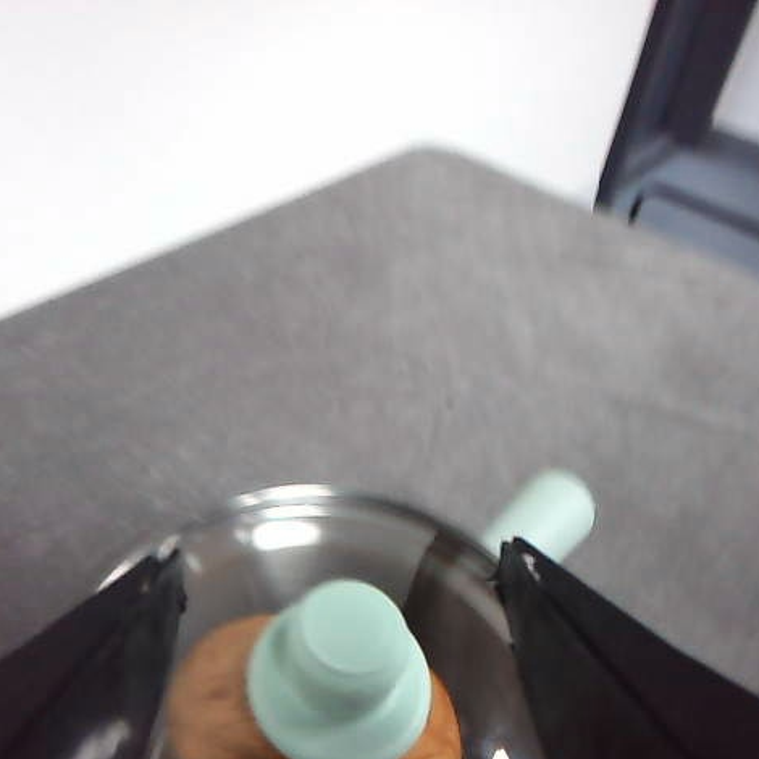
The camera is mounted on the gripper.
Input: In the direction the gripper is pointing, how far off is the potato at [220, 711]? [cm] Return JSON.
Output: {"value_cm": 6.7}
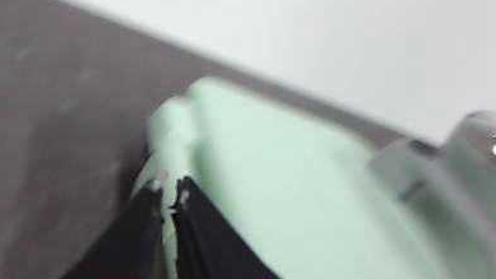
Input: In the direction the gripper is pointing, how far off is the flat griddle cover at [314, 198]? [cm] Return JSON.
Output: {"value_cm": 18.6}
